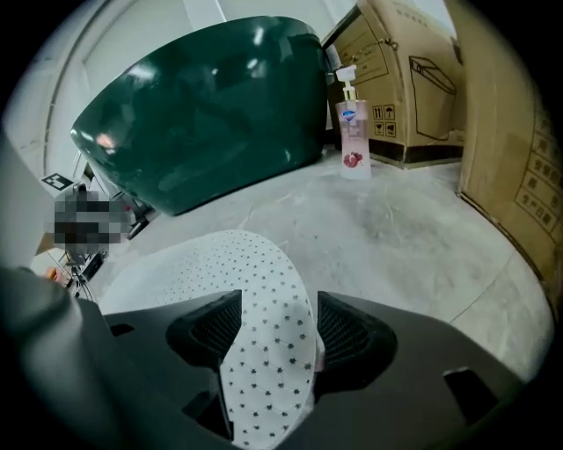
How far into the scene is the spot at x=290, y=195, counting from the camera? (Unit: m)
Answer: 0.32 m
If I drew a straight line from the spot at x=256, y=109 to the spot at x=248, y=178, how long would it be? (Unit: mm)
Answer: 222 mm
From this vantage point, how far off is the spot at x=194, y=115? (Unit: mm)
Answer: 266 mm
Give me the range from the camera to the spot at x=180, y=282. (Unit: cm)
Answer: 19 cm
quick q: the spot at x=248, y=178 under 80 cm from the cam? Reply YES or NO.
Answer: YES
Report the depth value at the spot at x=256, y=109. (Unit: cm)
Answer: 30 cm
